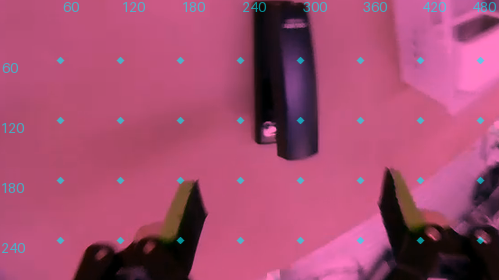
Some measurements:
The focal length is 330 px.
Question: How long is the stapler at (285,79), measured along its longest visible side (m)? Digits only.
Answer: 0.115

